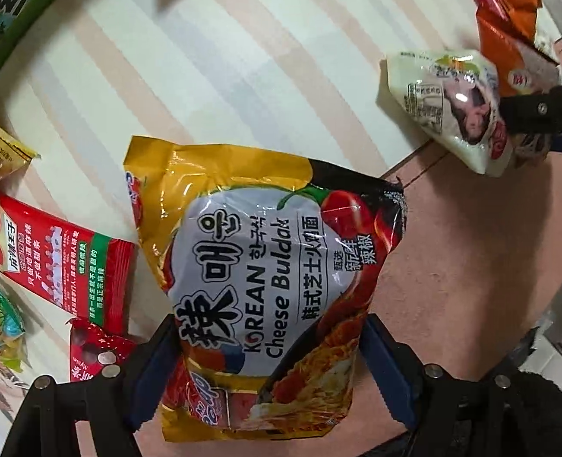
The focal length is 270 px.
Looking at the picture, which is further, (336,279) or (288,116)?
(288,116)

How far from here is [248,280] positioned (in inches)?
3.16

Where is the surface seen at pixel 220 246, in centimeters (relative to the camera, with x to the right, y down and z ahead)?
(-1.9, 0.6, 8.2)

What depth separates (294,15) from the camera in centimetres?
10.7

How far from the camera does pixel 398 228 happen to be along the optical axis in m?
0.099

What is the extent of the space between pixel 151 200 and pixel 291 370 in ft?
0.258

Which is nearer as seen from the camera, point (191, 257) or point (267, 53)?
point (191, 257)

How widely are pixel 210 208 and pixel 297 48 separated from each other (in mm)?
94

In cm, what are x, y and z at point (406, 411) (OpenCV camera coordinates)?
(4.0, 5.5, 6.1)

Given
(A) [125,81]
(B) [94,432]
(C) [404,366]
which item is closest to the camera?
(B) [94,432]

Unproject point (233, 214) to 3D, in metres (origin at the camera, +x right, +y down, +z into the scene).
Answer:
(-0.016, -0.005, 0.087)

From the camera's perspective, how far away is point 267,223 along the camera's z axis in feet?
0.291

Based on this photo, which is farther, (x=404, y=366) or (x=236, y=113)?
(x=236, y=113)

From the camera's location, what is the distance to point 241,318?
8.0cm

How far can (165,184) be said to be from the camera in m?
0.087

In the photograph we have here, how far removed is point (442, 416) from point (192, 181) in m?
0.109

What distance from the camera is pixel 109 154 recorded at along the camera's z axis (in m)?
0.110

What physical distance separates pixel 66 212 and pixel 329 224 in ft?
0.448

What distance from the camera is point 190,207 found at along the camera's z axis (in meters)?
0.085

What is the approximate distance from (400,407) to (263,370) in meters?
0.050

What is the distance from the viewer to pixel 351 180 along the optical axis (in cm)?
9.9

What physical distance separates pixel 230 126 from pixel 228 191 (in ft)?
0.146

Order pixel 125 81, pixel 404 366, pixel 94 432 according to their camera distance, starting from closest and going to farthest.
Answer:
pixel 94 432
pixel 404 366
pixel 125 81
